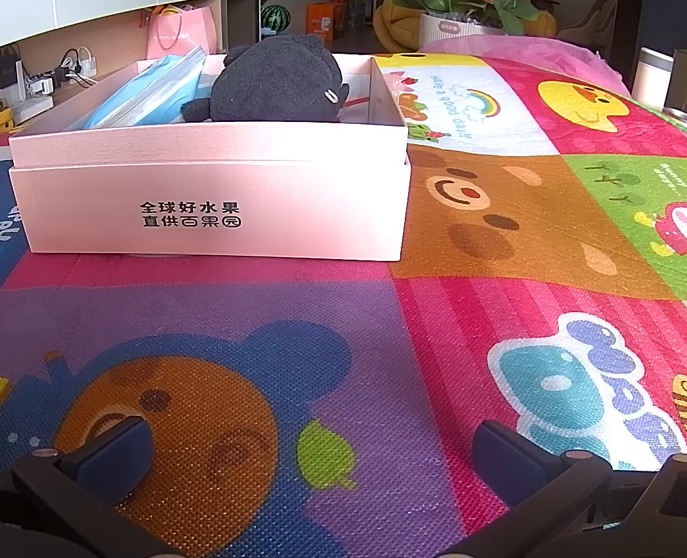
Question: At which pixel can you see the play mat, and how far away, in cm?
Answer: (599, 273), 26 cm

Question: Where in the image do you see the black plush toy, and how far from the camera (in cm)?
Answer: (279, 78), 26 cm

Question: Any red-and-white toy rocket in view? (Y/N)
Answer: N.

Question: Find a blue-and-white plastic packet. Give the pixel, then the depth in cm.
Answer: (153, 94), 26 cm

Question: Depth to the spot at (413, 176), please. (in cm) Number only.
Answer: 33

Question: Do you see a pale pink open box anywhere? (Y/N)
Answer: Y.

